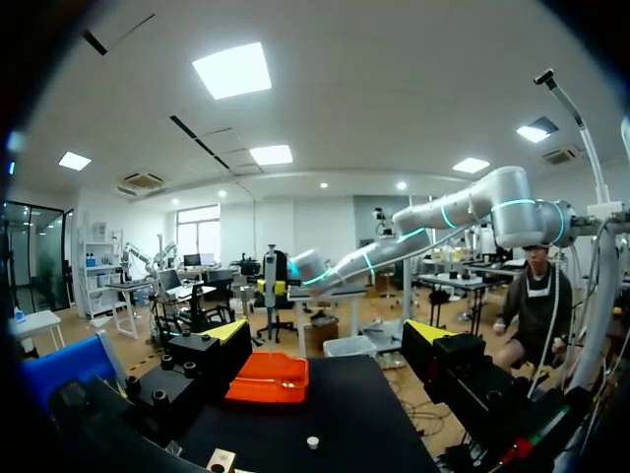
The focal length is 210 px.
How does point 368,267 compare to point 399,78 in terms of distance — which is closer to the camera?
point 368,267

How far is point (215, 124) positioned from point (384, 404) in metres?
2.750

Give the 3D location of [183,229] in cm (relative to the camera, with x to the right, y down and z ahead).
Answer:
(-424.1, -52.5, 524.9)

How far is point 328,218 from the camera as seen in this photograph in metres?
5.384

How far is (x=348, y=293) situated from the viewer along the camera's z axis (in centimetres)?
183.4

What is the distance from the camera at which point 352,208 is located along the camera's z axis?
5.448 metres

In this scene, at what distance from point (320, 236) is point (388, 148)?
294.5 cm

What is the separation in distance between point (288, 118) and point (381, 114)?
1.082 m

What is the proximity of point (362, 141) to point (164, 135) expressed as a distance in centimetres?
272.1

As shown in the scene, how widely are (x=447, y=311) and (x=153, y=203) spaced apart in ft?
22.832

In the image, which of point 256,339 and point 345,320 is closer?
point 256,339

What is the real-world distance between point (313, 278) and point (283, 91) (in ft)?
6.054

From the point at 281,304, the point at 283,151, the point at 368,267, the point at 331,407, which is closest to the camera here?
the point at 331,407

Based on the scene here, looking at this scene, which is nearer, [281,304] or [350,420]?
[350,420]

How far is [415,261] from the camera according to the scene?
4986mm

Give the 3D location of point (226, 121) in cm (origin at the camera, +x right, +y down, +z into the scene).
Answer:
(-112.1, -143.2, 189.6)

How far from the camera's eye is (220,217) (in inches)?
204.53

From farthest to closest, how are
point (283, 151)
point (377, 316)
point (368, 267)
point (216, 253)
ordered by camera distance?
point (216, 253)
point (377, 316)
point (283, 151)
point (368, 267)

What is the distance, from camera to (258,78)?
128.5cm

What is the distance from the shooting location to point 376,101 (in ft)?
5.902

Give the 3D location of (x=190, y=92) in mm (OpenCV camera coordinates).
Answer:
(-1239, -1426, 1225)

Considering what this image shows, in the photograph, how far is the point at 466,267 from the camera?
320.1 cm

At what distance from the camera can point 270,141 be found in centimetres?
256.0
